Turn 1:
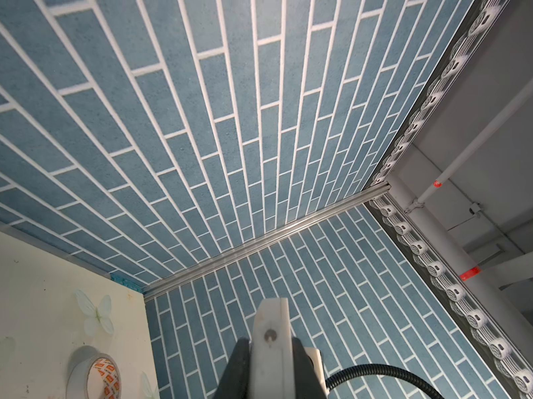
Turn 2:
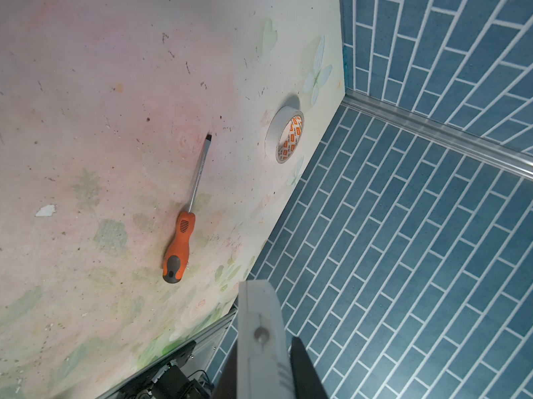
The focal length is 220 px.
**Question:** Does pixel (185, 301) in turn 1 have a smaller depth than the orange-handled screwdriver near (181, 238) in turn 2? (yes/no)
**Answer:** no

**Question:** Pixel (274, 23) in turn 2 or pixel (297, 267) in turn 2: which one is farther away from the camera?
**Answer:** pixel (297, 267) in turn 2

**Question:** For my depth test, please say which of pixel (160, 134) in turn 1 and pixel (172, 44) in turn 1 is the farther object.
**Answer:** pixel (160, 134) in turn 1

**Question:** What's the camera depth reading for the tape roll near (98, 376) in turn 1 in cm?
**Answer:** 37.2

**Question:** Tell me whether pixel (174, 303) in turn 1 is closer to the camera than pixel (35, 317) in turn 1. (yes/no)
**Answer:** no

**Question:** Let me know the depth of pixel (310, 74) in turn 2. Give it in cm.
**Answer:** 42.8

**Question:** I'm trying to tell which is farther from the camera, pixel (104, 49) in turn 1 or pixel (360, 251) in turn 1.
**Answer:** pixel (360, 251) in turn 1

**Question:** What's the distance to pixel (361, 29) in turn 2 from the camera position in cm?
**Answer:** 47.4

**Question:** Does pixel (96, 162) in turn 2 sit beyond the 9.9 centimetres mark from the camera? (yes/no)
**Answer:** yes

